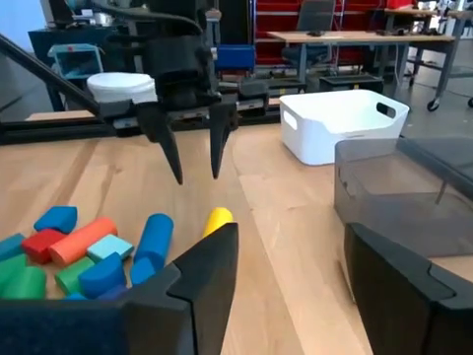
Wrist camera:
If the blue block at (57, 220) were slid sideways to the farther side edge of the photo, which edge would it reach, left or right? Right.
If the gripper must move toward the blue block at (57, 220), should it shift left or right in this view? Left.
